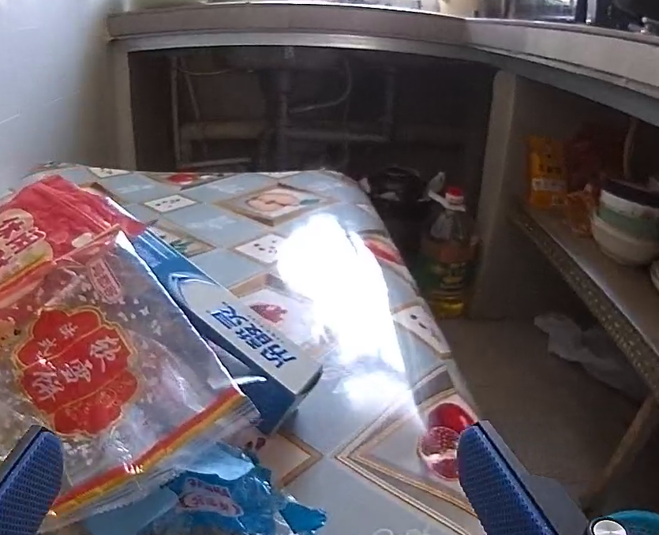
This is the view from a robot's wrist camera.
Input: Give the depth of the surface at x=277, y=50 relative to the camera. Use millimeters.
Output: 1244 mm or so.
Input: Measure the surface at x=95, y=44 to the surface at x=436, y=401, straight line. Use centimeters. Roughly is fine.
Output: Around 114 cm.
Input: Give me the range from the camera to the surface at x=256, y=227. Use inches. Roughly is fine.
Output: It's 23 in away.
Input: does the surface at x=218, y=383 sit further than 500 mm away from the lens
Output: No
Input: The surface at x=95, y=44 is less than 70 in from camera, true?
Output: Yes
